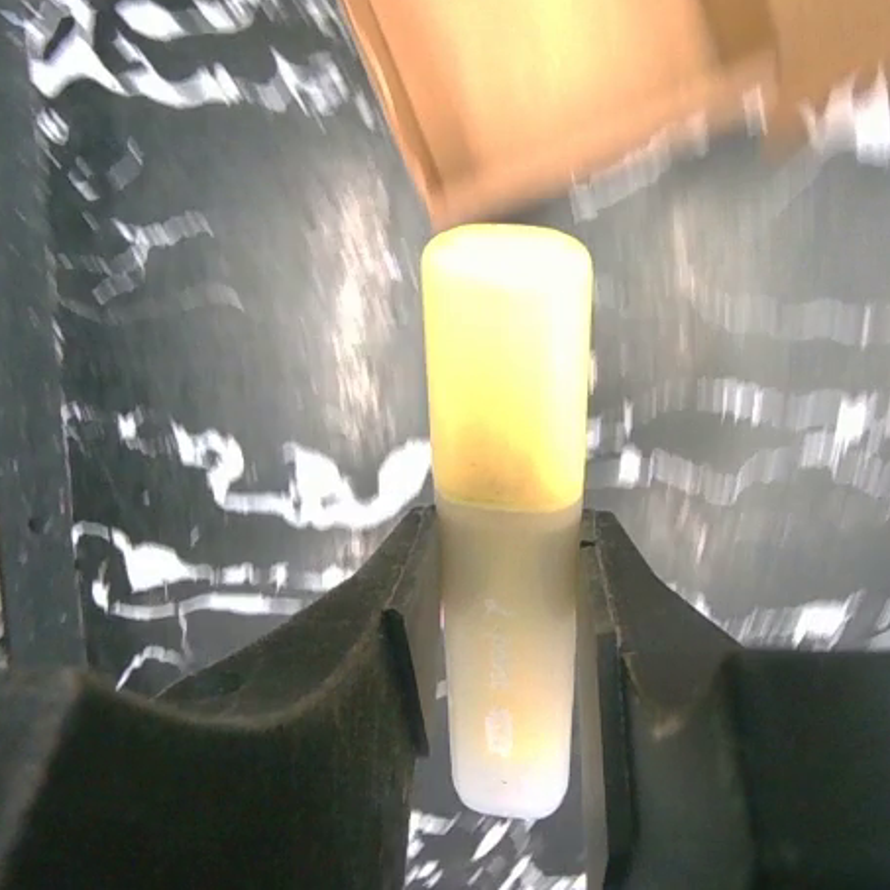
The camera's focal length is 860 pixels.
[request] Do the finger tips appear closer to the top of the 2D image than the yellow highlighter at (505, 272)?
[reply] no
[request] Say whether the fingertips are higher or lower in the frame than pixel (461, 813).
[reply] higher
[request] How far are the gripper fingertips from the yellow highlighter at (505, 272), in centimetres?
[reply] 5.0
